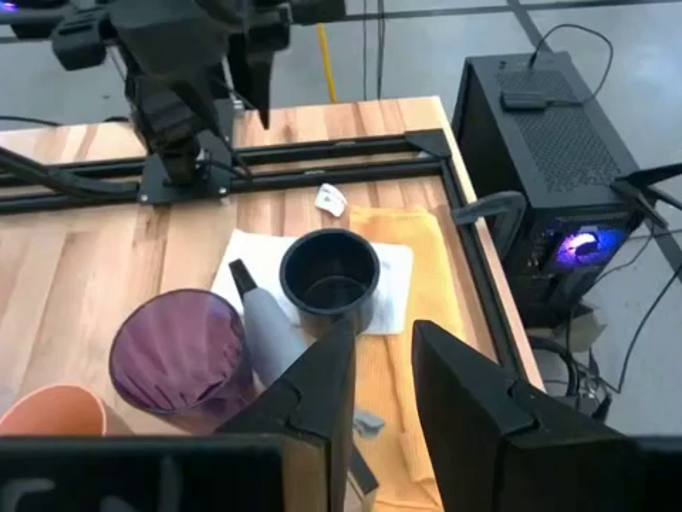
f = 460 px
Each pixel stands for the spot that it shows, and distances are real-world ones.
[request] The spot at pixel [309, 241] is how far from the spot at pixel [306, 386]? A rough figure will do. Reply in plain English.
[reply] Looks like 430 millimetres.
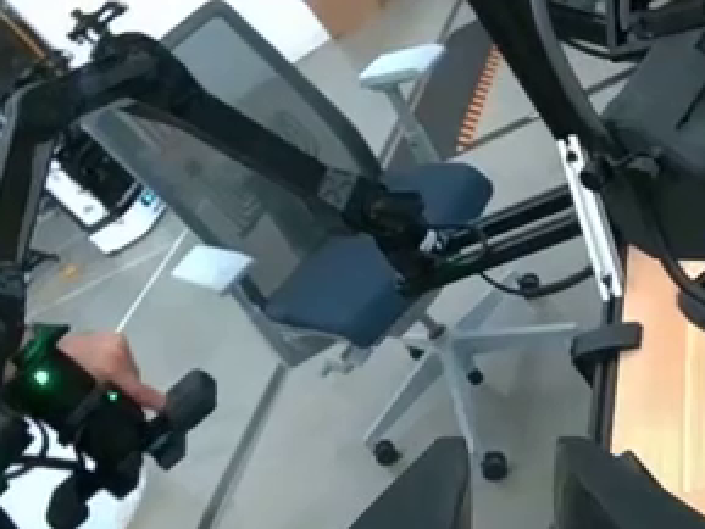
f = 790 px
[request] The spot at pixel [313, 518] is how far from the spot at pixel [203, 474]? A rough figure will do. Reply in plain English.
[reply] Looks like 708 millimetres.
